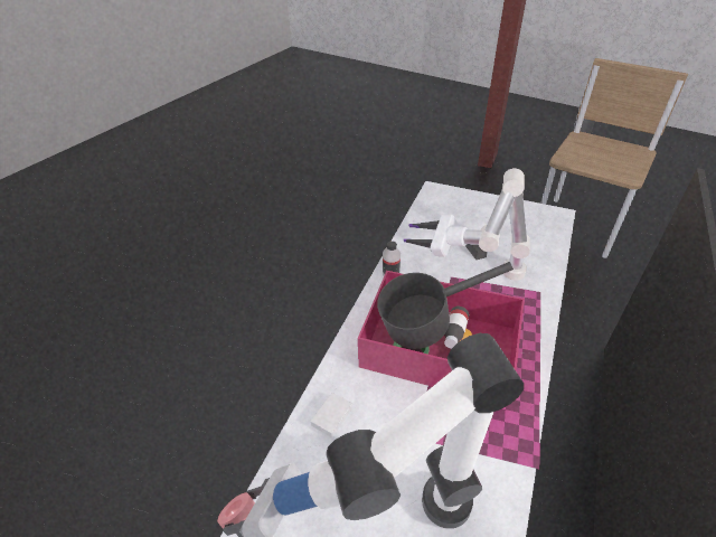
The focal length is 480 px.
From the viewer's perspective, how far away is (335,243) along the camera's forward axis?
8.946ft

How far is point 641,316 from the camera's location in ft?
5.551

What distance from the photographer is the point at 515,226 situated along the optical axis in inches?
54.22

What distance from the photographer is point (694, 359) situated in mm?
1156

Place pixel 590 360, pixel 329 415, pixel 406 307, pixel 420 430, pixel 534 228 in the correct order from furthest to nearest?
pixel 590 360
pixel 534 228
pixel 406 307
pixel 329 415
pixel 420 430

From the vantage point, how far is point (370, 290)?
1.478m

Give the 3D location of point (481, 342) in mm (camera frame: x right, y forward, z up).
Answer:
(178, 692, -107)

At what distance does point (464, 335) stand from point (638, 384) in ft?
2.304

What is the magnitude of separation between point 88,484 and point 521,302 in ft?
5.408

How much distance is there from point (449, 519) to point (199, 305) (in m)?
1.767

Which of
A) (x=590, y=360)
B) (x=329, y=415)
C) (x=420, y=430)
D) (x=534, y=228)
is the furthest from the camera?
(x=590, y=360)

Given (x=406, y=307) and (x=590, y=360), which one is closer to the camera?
(x=406, y=307)

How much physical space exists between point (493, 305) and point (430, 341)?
0.254 meters

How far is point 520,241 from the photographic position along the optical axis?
1.404 meters

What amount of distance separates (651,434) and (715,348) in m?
0.365

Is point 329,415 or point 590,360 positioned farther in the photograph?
point 590,360

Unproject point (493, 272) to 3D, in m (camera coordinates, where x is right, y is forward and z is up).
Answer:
(0.322, 1.135, -0.009)

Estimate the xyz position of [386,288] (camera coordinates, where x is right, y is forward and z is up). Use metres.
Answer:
(0.073, 1.225, -0.050)

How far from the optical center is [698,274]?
4.164ft

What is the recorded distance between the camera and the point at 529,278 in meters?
1.499

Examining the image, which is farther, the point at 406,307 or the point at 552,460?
the point at 552,460

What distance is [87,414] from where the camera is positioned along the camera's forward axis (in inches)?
77.15

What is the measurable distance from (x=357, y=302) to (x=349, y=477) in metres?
0.849
